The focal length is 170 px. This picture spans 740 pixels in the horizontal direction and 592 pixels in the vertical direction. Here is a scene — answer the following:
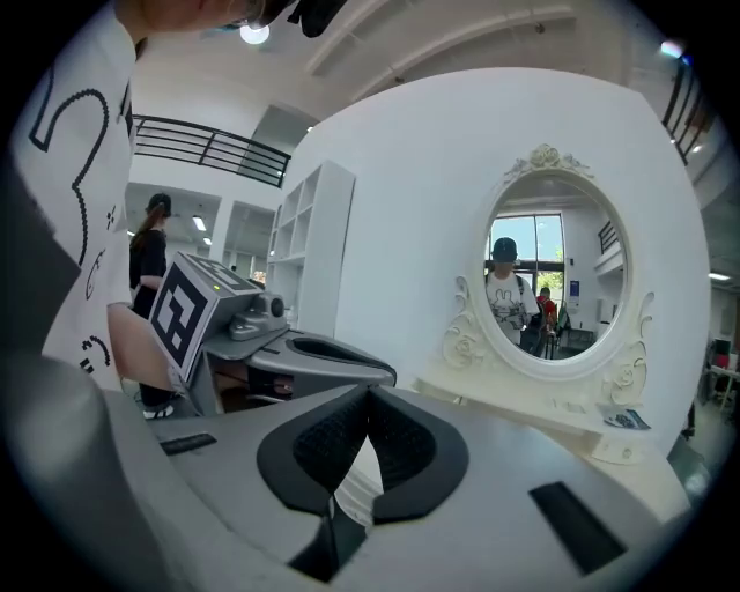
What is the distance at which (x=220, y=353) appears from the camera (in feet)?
0.27

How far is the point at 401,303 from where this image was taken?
0.77 metres

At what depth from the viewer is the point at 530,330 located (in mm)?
404

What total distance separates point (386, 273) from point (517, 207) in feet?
1.97

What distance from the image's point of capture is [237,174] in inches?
89.91

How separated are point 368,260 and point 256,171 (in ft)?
10.98

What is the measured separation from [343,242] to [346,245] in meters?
0.03

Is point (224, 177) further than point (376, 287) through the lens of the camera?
Yes

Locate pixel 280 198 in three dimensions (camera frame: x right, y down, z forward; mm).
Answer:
(-1641, -1769, 2775)

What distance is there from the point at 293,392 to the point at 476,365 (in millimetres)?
569

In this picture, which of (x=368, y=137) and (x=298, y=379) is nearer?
(x=298, y=379)

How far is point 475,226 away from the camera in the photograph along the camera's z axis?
508mm

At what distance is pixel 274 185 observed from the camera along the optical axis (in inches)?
107.52

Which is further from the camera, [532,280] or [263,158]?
[263,158]

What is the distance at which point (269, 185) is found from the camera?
2.63 metres

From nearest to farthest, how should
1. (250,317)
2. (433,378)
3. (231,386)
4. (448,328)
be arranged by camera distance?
(231,386)
(250,317)
(433,378)
(448,328)

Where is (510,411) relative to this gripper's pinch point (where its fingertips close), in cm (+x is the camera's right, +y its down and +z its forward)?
(34.9, 23.1, 20.1)

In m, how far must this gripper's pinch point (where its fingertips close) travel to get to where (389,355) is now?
0.72

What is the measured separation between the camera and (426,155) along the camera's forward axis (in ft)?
2.33

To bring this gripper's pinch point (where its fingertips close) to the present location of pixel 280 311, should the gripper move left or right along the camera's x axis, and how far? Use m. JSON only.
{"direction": "left", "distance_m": 0.076}

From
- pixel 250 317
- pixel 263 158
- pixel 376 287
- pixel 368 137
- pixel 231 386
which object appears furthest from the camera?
pixel 263 158

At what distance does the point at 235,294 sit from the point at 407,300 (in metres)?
0.69

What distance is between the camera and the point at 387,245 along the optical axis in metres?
0.85

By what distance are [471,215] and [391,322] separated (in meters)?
0.56

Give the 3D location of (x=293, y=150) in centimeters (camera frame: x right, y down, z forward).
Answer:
(-167.3, -314.3, 300.6)

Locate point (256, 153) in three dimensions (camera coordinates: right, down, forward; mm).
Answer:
(-2222, -2768, 2501)

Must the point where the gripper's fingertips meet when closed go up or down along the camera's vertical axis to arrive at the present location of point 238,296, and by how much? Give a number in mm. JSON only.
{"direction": "up", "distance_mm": 51}
